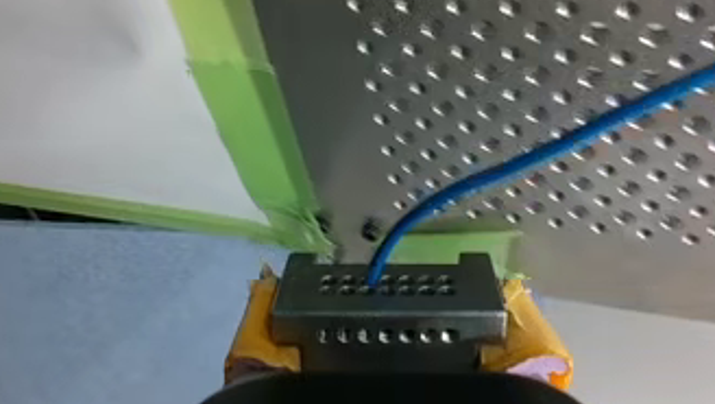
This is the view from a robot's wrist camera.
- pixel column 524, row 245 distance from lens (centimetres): 34.9
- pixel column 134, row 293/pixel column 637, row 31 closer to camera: pixel column 637, row 31
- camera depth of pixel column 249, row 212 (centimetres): 40.9
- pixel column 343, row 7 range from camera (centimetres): 26.7
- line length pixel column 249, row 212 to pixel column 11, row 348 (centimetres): 29.9
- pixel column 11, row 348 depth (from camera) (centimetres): 56.5
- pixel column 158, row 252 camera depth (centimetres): 47.6
